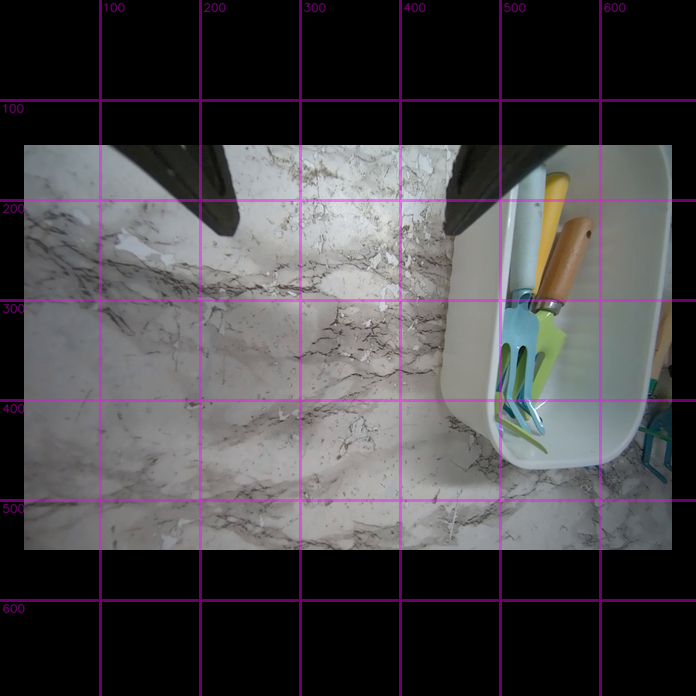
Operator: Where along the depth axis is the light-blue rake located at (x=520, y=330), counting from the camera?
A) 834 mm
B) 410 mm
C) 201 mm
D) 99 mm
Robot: C
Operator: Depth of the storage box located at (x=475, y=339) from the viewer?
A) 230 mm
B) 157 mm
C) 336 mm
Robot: B
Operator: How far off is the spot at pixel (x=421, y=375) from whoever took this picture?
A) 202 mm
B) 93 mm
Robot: A
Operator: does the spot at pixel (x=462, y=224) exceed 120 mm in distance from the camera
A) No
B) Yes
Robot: A
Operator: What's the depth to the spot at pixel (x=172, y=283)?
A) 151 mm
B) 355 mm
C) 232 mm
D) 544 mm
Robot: A
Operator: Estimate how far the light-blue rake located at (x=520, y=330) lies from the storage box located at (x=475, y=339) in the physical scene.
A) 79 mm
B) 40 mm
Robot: A
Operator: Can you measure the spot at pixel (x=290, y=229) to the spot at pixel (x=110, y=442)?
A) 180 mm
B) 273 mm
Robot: A
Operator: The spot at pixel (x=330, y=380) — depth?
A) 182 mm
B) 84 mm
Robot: A
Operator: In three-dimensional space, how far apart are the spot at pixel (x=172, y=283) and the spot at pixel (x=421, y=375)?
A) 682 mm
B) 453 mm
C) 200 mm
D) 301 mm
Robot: C
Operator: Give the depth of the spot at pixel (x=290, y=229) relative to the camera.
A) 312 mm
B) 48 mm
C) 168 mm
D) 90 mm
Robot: C
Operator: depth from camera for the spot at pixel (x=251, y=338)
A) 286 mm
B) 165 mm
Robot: B
